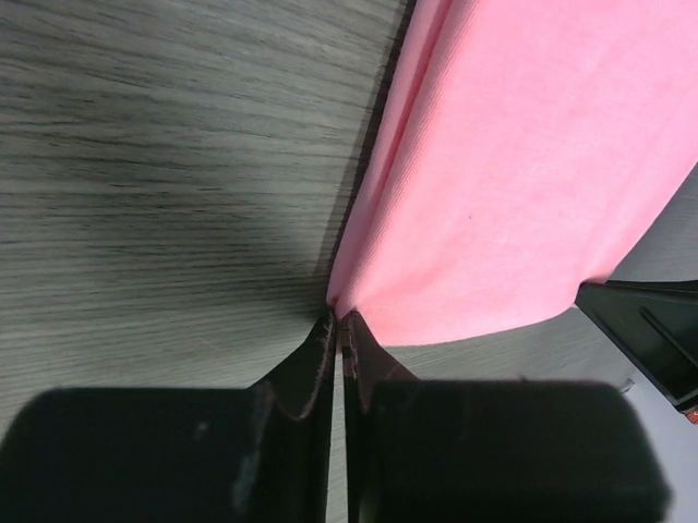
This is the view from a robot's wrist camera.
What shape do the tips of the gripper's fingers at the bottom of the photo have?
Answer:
Tapered to a point
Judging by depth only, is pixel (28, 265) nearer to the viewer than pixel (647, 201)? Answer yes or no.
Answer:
Yes
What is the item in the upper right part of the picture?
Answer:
A folded pink cloth
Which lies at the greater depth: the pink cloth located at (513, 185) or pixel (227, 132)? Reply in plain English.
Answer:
The pink cloth located at (513, 185) lies farther out.
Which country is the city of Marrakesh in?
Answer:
Morocco
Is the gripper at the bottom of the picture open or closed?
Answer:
Closed, pinching something
